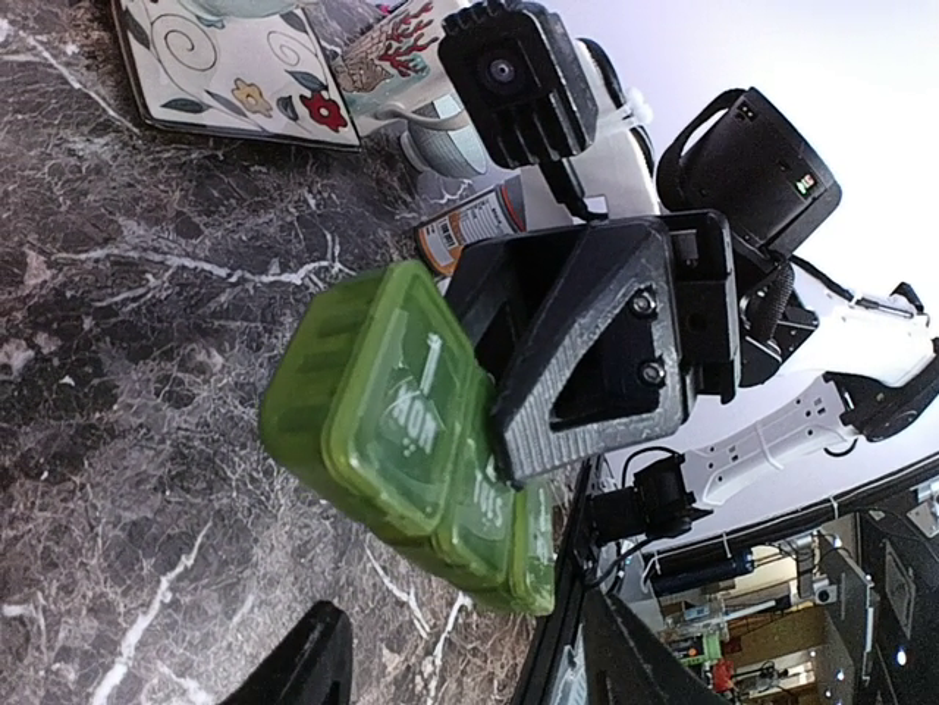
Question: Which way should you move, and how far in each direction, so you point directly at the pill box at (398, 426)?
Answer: left by 1.1 cm and up by 4.8 cm

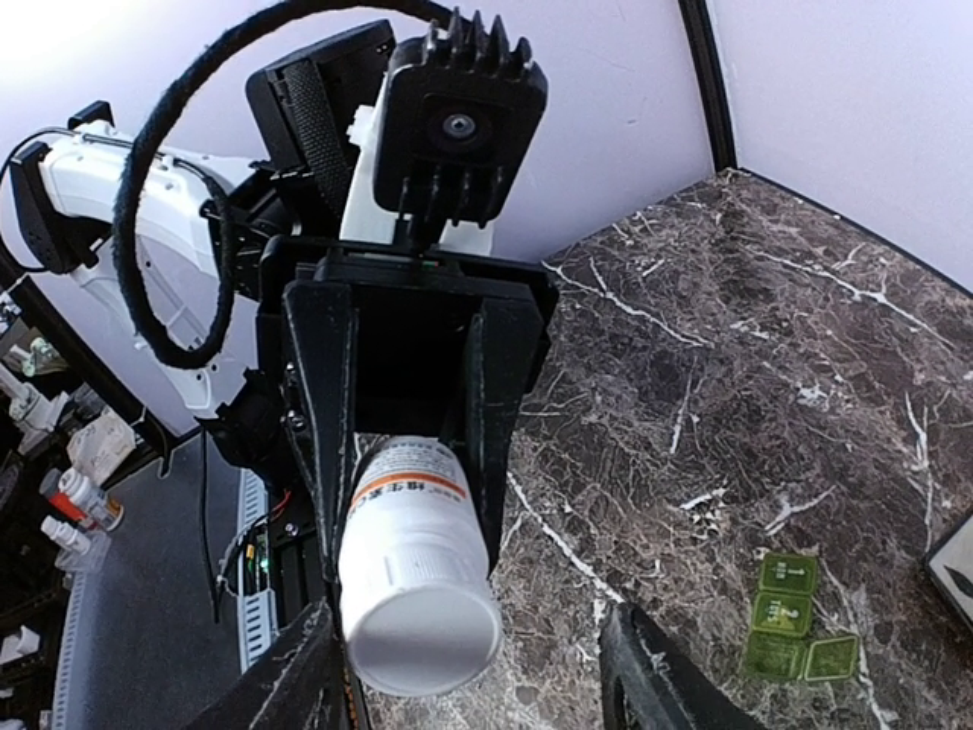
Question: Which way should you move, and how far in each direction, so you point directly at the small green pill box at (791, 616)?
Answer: right by 20.5 cm and down by 17.3 cm

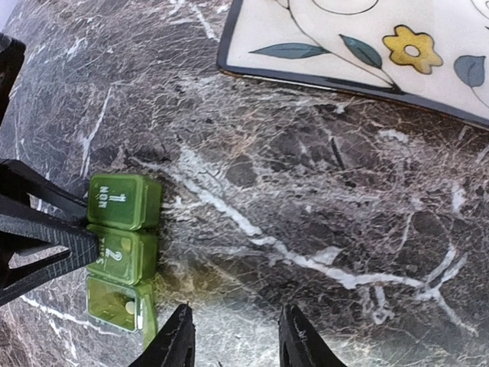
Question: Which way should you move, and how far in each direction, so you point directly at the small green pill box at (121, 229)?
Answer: left by 6.0 cm and up by 1.2 cm

